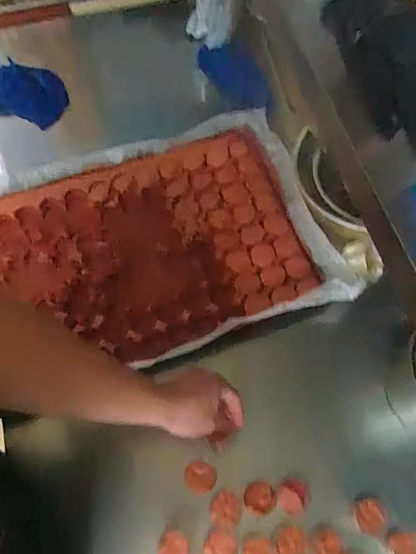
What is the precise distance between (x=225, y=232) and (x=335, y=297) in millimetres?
218

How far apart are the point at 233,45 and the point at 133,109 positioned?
45.5 cm

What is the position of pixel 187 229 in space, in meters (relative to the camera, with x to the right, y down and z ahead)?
(-0.035, -0.078, 0.762)

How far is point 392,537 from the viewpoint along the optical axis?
1.755ft

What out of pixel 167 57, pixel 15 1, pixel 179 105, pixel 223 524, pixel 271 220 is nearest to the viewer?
pixel 223 524

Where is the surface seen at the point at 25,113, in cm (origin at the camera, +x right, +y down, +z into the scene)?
(-35.7, -31.7, 90.6)

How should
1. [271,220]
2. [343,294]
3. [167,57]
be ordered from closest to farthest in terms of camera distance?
[343,294] → [271,220] → [167,57]

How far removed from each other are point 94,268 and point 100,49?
629 mm

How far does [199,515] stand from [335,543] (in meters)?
0.185

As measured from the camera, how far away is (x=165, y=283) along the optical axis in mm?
726

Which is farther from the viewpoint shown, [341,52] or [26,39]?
[26,39]

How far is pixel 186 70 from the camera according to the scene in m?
1.188

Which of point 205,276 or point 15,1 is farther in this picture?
point 15,1

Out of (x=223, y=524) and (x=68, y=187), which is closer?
(x=223, y=524)

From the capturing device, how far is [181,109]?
1.306 metres

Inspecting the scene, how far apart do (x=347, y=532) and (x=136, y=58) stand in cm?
113.1

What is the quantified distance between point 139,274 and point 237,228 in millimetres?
187

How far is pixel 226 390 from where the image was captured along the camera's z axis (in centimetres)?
55.2

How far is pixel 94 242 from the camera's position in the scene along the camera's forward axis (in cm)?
77.0

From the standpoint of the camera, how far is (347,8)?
53.7cm

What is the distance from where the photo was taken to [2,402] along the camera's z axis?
0.410 metres

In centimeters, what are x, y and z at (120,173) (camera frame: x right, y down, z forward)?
(-15.5, -18.1, 80.1)

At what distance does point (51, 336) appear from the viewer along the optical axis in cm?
40.5
